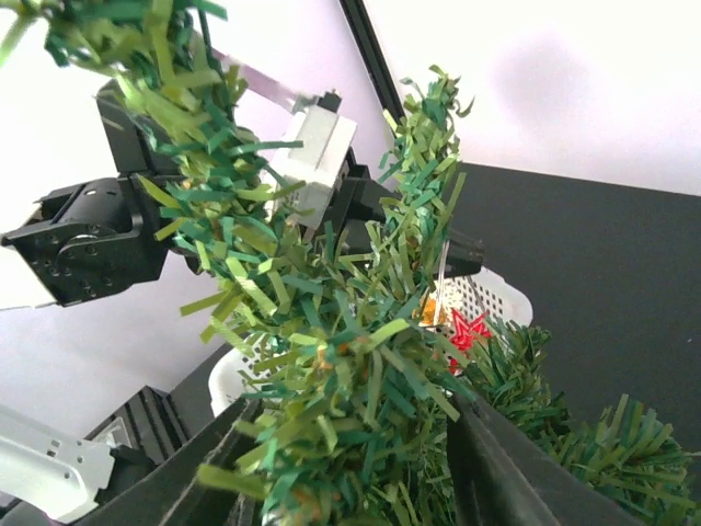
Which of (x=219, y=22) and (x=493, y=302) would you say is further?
(x=219, y=22)

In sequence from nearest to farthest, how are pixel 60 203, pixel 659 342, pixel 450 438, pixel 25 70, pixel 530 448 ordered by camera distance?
pixel 530 448 < pixel 450 438 < pixel 60 203 < pixel 659 342 < pixel 25 70

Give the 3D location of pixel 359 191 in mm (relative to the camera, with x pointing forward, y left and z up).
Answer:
(246, -8, 42)

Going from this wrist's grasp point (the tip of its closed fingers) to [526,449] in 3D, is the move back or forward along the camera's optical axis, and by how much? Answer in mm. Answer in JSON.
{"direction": "back", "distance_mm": 31}

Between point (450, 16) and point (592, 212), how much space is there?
37.4 cm

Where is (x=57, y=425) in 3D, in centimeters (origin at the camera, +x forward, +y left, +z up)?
(71.6, 48.8, -27.3)

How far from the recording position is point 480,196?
779mm

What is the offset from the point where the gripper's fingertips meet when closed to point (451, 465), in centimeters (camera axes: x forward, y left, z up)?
(-0.2, -2.0, -1.1)

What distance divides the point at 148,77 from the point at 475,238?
67.6 centimetres

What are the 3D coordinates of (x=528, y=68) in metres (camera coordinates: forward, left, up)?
(0.632, -0.271, 0.291)

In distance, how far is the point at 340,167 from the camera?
191 millimetres

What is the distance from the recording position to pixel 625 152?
609mm

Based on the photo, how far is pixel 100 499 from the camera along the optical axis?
0.44m

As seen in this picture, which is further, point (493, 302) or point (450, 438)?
point (493, 302)

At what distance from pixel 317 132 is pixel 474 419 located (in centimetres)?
14.7

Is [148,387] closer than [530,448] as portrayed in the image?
No

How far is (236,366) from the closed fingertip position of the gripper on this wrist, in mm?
522

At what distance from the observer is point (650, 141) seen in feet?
1.88

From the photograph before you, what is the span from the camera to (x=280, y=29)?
742mm

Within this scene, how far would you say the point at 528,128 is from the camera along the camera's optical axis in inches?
27.78

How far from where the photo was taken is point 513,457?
6.3 centimetres

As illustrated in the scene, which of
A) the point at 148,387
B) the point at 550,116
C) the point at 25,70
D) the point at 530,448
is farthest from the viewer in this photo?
the point at 148,387

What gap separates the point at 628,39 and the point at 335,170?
1.717ft

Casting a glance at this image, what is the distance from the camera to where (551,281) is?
1.891 ft

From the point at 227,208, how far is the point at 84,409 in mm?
821

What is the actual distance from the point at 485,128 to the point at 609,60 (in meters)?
0.25

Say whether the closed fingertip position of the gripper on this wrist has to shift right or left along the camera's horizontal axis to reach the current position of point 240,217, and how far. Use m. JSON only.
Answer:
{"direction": "left", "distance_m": 0.024}
